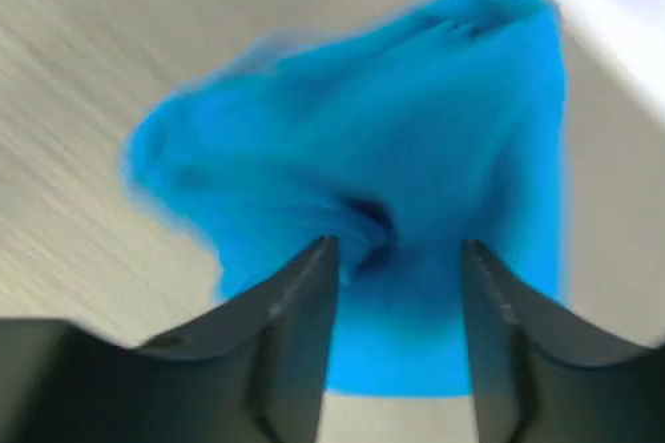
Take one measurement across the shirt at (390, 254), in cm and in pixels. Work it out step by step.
Physical size ≈ 11.0 cm
Opposite edges: (328, 43), (432, 395)
Apparent size = √((432 - 328)² + (395 - 43)²) = 367 px
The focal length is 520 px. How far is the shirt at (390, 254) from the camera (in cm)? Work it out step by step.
Distance from the camera = focal length × physical size / apparent size = 520 × 11.0 / 367 = 15.6 cm
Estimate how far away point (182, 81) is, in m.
0.370
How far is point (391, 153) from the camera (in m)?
0.144
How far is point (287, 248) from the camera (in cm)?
15.7
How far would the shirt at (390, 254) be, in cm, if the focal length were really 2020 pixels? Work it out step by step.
Distance from the camera = focal length × physical size / apparent size = 2020 × 11.0 / 367 = 60.5 cm
